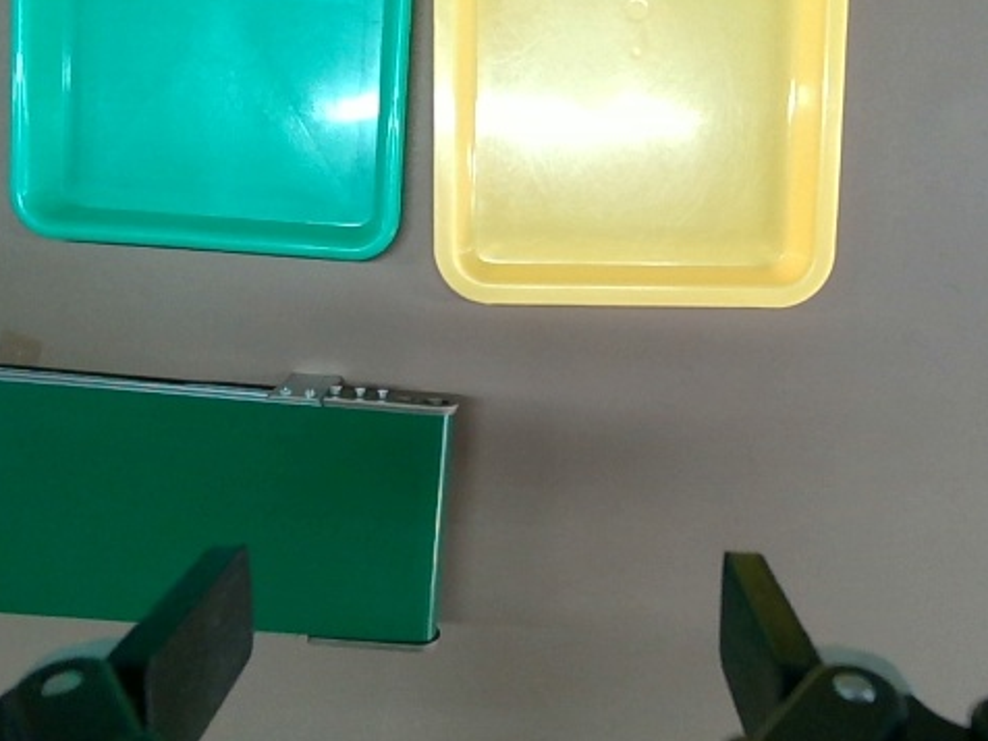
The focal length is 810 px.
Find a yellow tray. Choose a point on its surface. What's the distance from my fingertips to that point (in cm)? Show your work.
Where the fingertips would meet: pixel (494, 571), depth ≈ 16.4 cm
Yellow tray: pixel (636, 38), depth ≈ 54.0 cm
Ahead = object depth − fingertip depth = 54.0 − 16.4 = 37.6 cm
Right of the fingertips ≈ 7.1 cm
Down from the fingertips ≈ -22.2 cm
Total distance = √(ahead² + right² + down²) = √(37.6² + 7.1² + (-22.2)²) = 44.2 cm
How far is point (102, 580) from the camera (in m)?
0.498
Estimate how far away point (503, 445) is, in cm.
56.7
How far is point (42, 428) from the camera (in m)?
0.487
